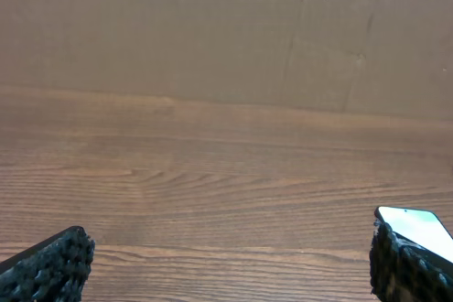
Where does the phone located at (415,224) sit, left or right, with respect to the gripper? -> Right
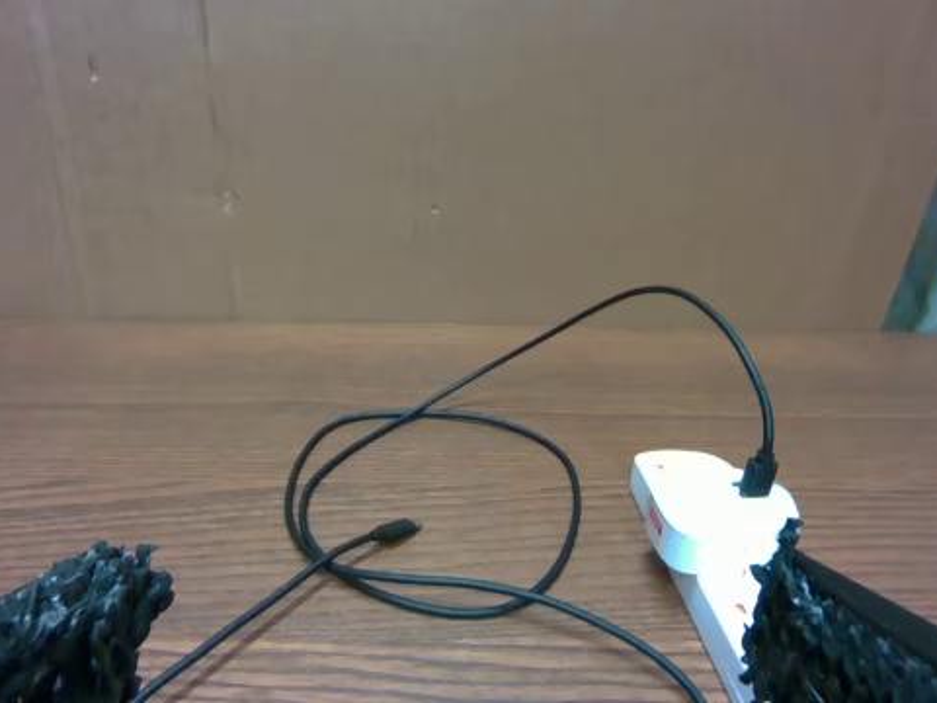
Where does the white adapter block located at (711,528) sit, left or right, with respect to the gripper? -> Right
